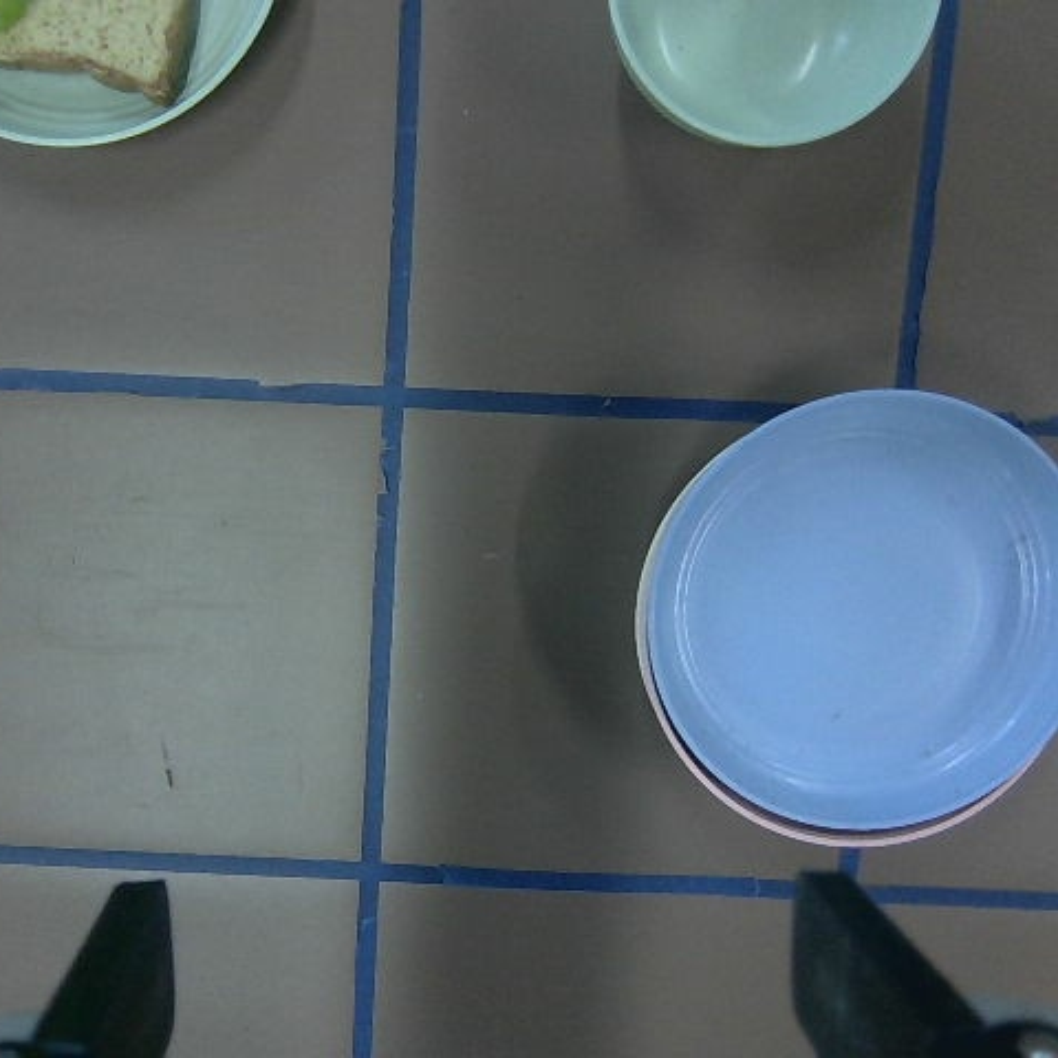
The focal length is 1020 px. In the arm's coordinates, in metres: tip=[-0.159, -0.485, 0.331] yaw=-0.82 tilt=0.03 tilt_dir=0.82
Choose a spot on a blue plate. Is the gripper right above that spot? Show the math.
Blue plate: pixel (871, 589)
Where the gripper would land: (428, 588)
Gap right in the picture ≈ 0.213 m
Gap up in the picture ≈ -0.003 m
Picture right, in the arm's axes = (cos(yaw), sin(yaw)) = (cos(-0.82), sin(-0.82)) = (0.682, -0.731)
Picture up, in the arm's axes = (-sin(yaw), cos(yaw)) = (0.731, 0.682)
Move = gap right × picture right + gap up × picture up = 0.213 × (0.682, -0.731) + (-0.003) × (0.731, 0.682) = (0.143, -0.158) m
Target = tip + move = (-0.159, -0.485) + (0.143, -0.158) = (-0.016, -0.643) m
Distance to move = √(0.143² + (-0.158)²) = 0.213 m
Lined up (within 0.02 m)? 0.213 ≥ 0.02, so no
